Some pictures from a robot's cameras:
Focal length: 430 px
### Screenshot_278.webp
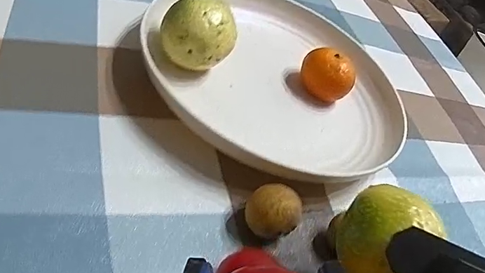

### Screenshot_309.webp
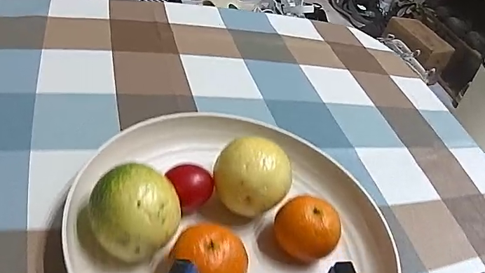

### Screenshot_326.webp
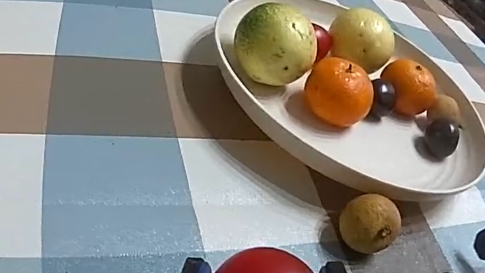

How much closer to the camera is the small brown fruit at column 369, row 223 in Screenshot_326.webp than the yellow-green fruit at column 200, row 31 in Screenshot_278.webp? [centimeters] 6.3 cm.
